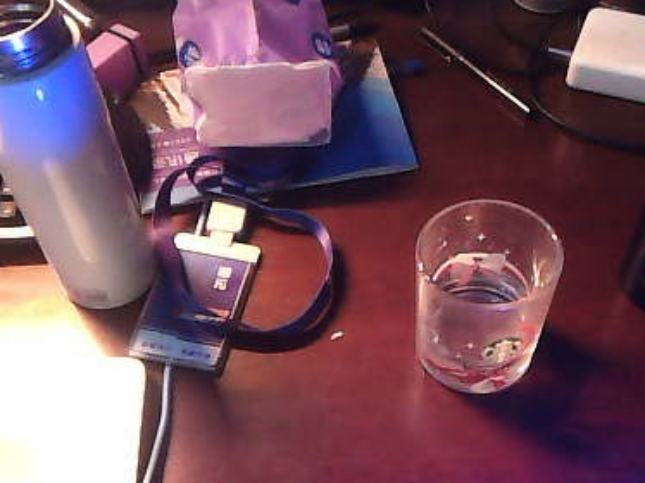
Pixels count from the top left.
The maximum extent of the cup at pixel column 488, row 257 is roughly 4.5 inches.
The true width of the cup at pixel column 488, row 257 is 2.8 inches.
The distance from the camera to the small white box at pixel column 626, row 50 is 24.3 inches.
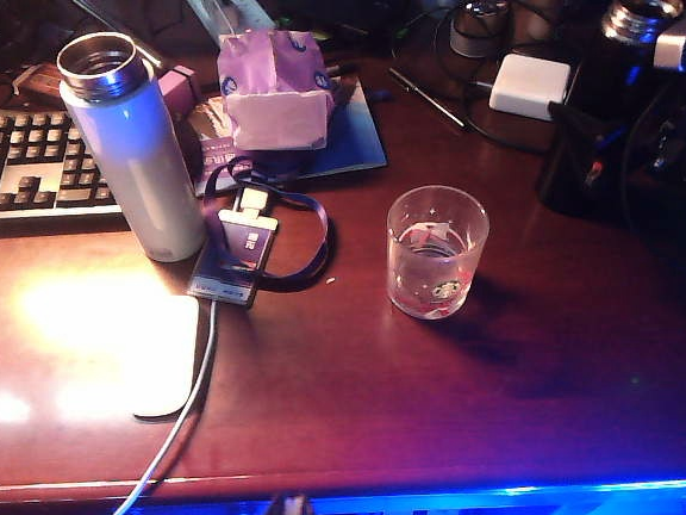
The maximum extent of the white bottle at pixel column 111, row 94 is roughly 8.0 inches.
The true width of the white bottle at pixel column 111, row 94 is 2.5 inches.
The distance from the camera to the white bottle at pixel column 111, row 94 is 14.6 inches.
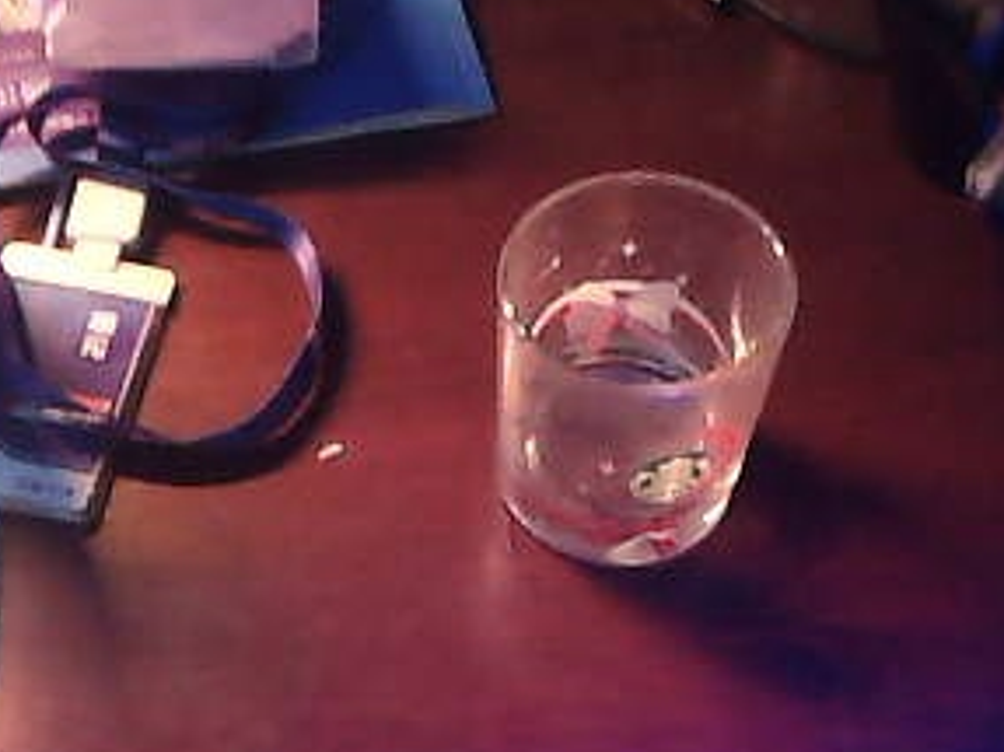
The distance from the camera to the cup at pixel column 645, row 292 is 18.0 inches.
